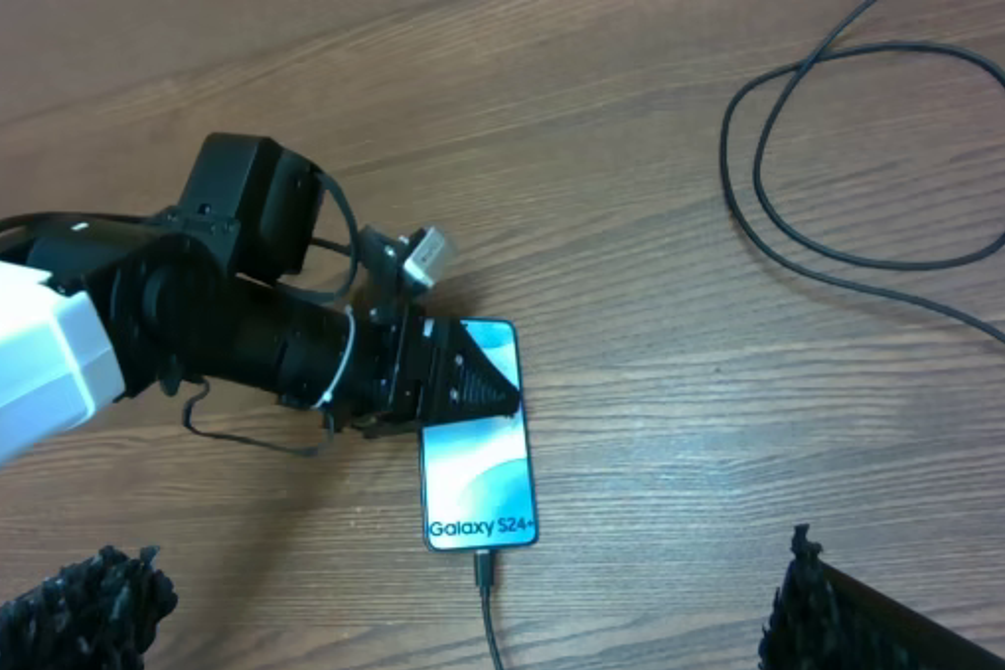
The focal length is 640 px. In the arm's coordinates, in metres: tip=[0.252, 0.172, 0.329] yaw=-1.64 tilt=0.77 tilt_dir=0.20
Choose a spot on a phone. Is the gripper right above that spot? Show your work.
Phone: at (472, 453)
Spot straight below the gripper: (604, 565)
Gap right in the image ≈ -0.084 m
Gap up in the image ≈ 0.073 m
Image right, in the arm's axes = (cos(yaw), sin(yaw)) = (cos(-1.64), sin(-1.64)) = (-0.069, -0.998)
Image up, in the arm's axes = (-sin(yaw), cos(yaw)) = (0.998, -0.069)
Move = gap right × image right + gap up × image up = -0.084 × (-0.069, -0.998) + 0.073 × (0.998, -0.069) = (0.079, 0.079) m
New position = tip + move = (0.252, 0.172) + (0.079, 0.079) = (0.331, 0.251) m
Distance to move = √(0.079² + 0.079²) = 0.112 m
Lined up (within 0.02 m)? 0.112 ≥ 0.02, so no
